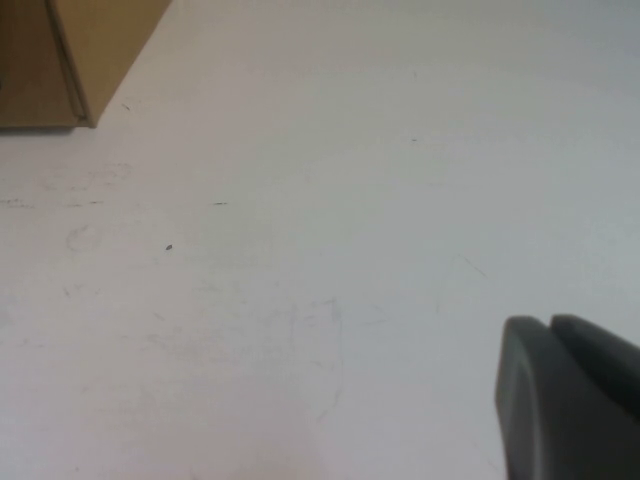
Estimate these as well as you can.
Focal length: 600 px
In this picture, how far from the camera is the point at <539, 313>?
The point at <539, 313> sits about 29.7 centimeters away.

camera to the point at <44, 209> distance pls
38.3 centimeters from the camera.

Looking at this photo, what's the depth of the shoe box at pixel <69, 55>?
Around 41.5 centimeters.

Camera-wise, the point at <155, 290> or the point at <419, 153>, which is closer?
The point at <155, 290> is closer.

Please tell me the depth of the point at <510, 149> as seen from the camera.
41.2 centimeters or so.

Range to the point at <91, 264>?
That's 34.0 centimeters.

